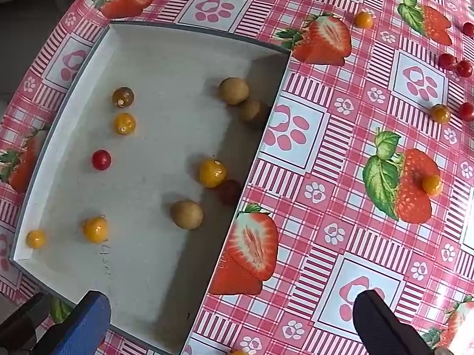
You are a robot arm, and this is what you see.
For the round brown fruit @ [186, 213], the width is 2.8 centimetres.
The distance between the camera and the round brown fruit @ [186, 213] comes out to 23.7 centimetres.
